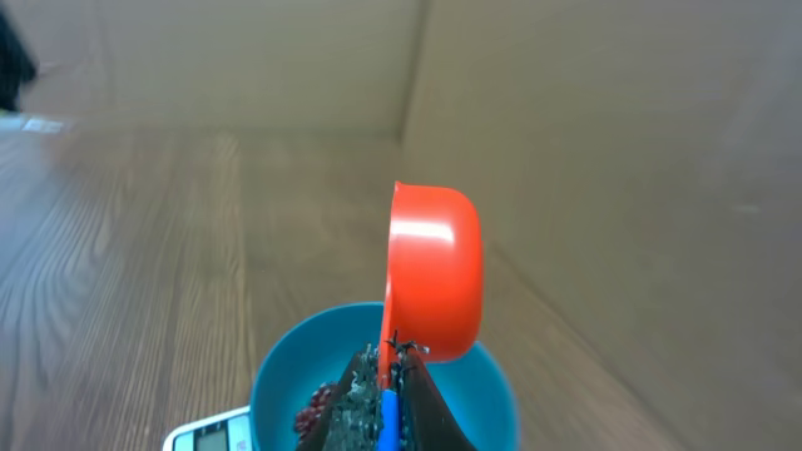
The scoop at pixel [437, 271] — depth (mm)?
121 millimetres
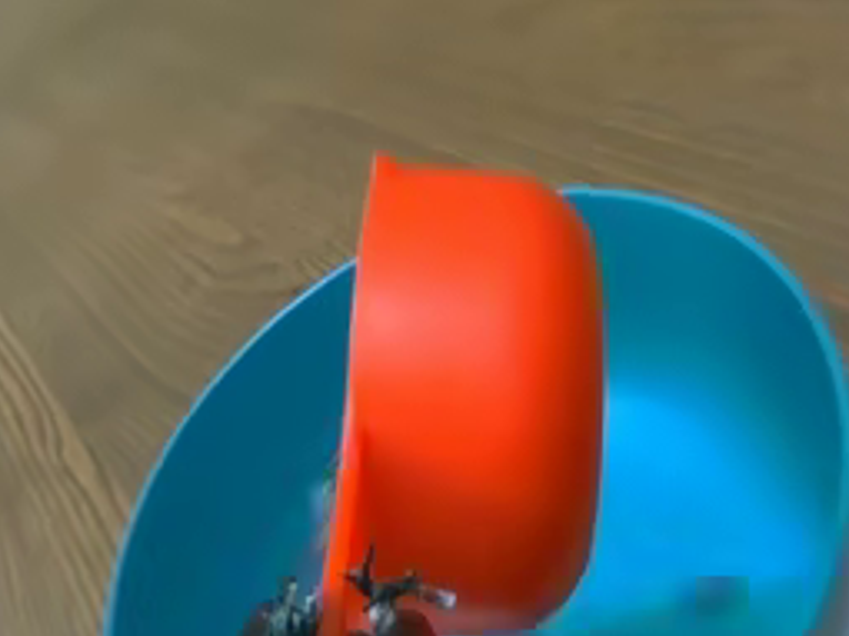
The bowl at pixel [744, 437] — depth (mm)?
257 millimetres
